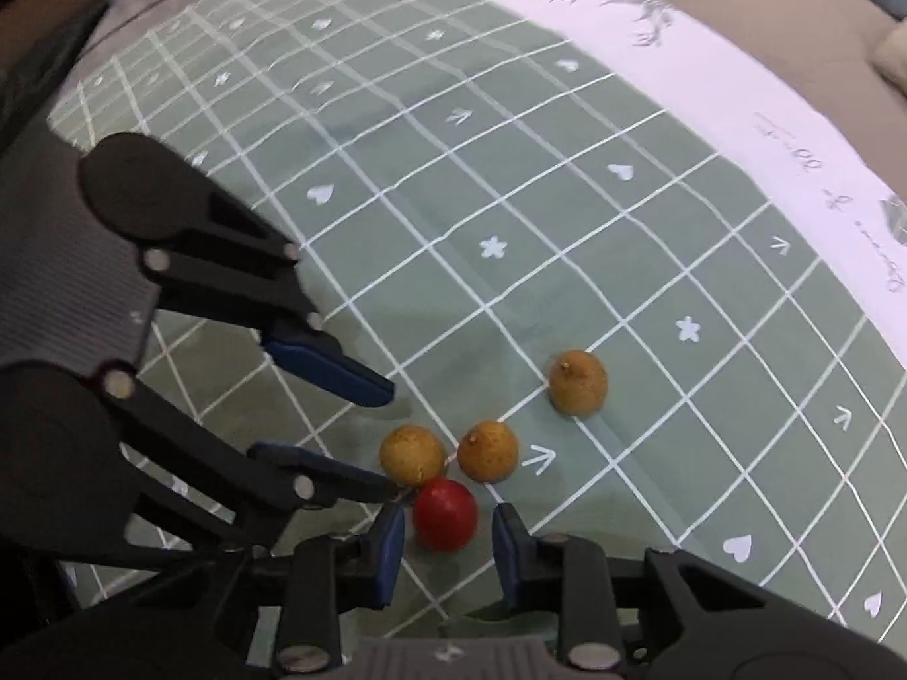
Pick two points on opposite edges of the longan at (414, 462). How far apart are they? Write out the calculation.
Real span ~ 2.6 cm
Opposite edges: (398, 427), (425, 484)
Span in the image = sqrt((425 - 398)**2 + (484 - 427)**2) = 63 px
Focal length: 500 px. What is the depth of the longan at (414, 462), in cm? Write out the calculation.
Distance from the camera = focal length * real span / span in the image = 500 * 2.6 / 63 = 20.6 cm
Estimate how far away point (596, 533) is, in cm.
20.7
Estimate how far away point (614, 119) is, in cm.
27.2
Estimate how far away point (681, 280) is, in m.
0.24
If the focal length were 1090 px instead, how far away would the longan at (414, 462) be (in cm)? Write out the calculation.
Distance from the camera = focal length * real span / span in the image = 1090 * 2.6 / 63 = 45.0 cm
